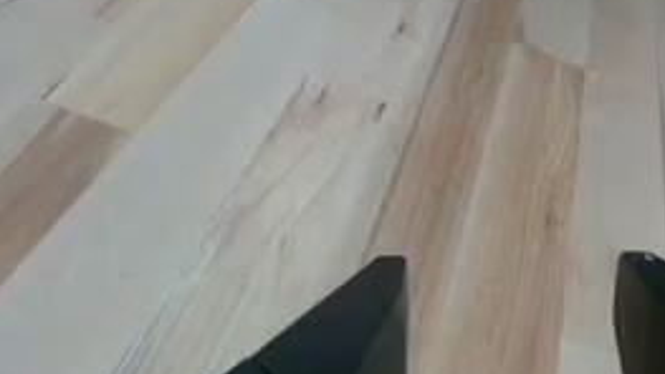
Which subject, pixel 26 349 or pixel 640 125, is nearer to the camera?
pixel 26 349

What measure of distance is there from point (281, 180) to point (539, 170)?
0.119 metres

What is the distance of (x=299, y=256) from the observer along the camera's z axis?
0.970ft

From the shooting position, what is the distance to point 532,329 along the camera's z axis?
0.290 meters

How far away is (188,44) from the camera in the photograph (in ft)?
1.243

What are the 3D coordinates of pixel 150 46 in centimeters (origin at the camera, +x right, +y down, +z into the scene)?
(-7.9, -6.2, 37.1)

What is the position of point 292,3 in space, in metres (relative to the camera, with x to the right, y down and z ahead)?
(-0.020, -0.095, 0.426)

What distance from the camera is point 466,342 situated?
0.281 metres

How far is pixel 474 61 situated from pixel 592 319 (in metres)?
0.169

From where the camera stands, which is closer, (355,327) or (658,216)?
(355,327)

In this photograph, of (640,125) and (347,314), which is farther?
(640,125)

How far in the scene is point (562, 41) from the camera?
459mm

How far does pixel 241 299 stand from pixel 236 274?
0.037 feet

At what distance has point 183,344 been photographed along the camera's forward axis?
25.9cm

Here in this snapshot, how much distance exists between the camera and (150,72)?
14.11 inches

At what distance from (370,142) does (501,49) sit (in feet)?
0.418

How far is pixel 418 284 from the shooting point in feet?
0.970

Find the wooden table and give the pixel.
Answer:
(142, 109)
